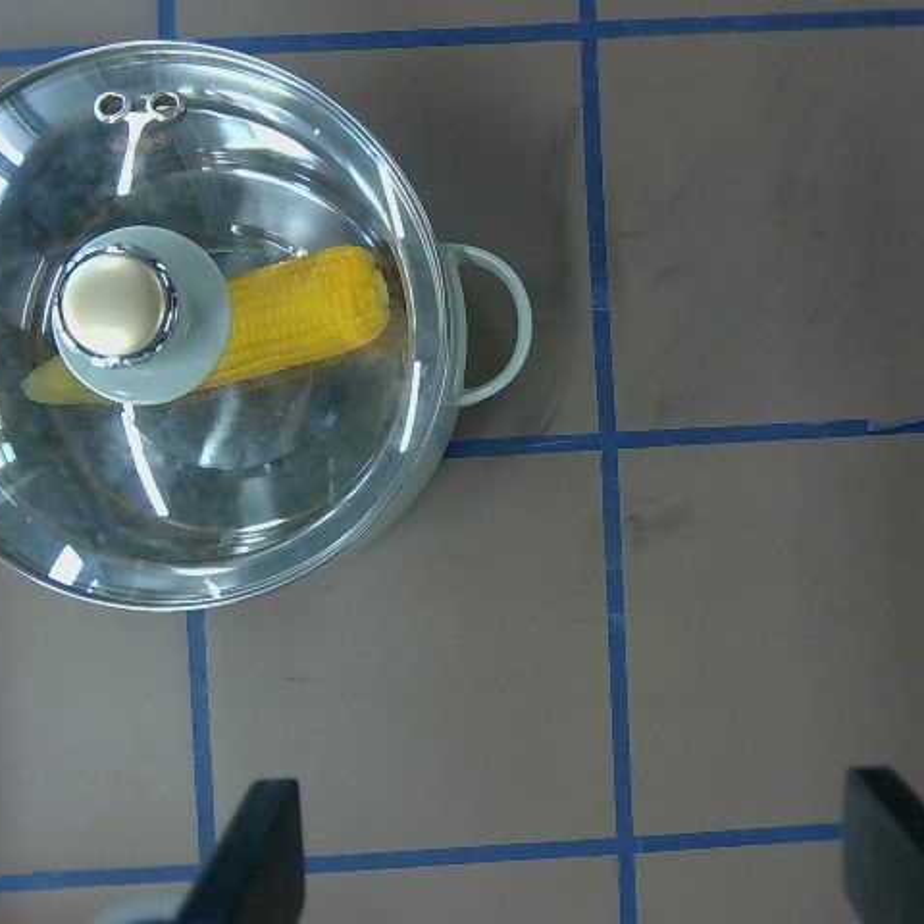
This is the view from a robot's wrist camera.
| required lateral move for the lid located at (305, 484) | left |
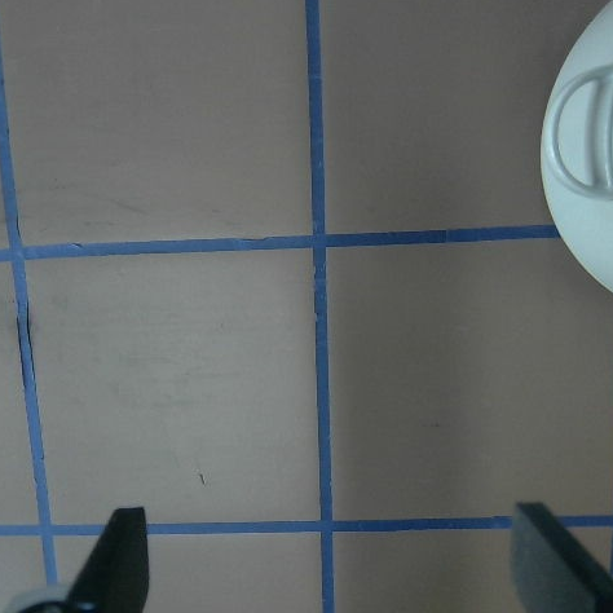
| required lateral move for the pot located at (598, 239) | right |
